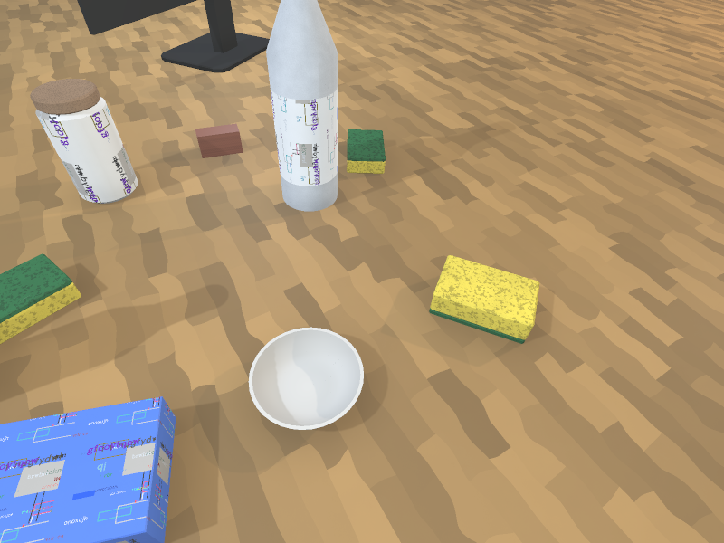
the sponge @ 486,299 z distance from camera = 0.411 metres
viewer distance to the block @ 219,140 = 0.618 metres
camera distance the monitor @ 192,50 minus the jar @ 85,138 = 0.442 metres
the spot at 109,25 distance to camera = 0.685 metres
